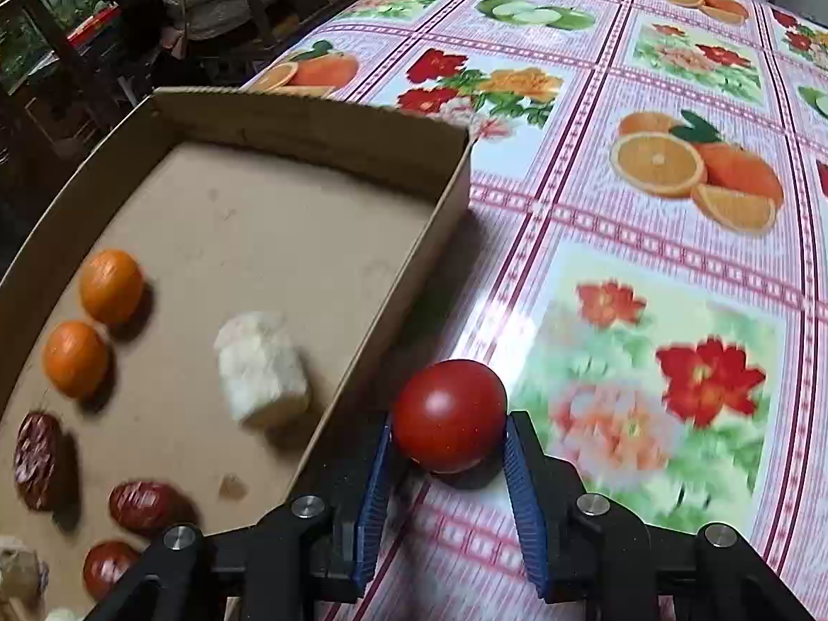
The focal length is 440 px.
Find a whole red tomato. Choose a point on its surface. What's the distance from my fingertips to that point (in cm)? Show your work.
Where the fingertips would meet: at (449, 431), depth ≈ 12.9 cm
Whole red tomato: at (448, 417), depth ≈ 10.7 cm
Forward = object depth − fingertip depth = 10.7 − 12.9 = -2.2 cm
Right of the fingertips ≈ 0.0 cm
Down from the fingertips ≈ -1.0 cm
Distance = √(forward² + right² + down²) = √((-2.2)² + 0.0² + (-1.0)²) = 2.4 cm
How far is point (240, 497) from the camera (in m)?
0.13
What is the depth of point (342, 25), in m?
0.27
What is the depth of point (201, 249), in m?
0.18
